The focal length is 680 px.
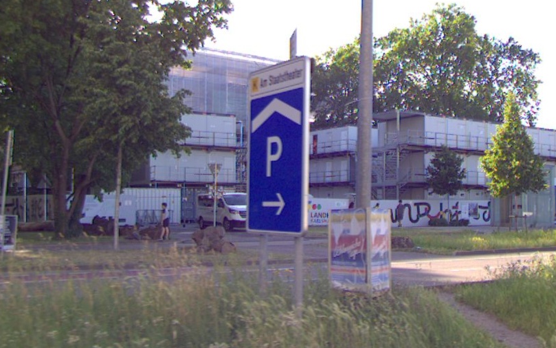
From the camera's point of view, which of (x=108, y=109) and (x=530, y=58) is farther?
(x=530, y=58)

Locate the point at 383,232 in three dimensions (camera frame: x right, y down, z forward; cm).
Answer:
(119, 63, 750)

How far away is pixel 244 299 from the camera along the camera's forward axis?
597 cm

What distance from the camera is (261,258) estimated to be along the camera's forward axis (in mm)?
18271

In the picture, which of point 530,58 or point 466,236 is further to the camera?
point 530,58

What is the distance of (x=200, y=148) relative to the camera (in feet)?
182

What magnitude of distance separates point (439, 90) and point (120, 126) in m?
55.8

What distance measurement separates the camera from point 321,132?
18.9 feet

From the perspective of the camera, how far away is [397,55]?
7284 cm

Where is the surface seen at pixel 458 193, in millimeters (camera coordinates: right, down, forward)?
(14844, 1539, 54698)

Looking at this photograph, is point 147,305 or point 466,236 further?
point 466,236

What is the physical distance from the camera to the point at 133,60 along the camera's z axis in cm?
2181

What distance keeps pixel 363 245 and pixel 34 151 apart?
73.4 ft

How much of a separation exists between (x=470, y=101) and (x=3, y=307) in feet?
220

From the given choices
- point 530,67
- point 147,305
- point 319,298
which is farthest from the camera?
point 530,67

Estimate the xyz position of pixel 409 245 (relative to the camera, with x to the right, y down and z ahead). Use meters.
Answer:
(4.61, 2.37, 23.33)

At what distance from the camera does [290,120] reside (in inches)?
233

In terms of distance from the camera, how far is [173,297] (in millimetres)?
5739

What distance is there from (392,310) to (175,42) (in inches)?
795

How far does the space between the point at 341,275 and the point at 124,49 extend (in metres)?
14.8

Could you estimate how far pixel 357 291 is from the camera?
6.96 m

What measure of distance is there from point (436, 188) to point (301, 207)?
4729cm

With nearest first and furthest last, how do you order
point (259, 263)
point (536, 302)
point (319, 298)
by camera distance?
point (319, 298)
point (536, 302)
point (259, 263)
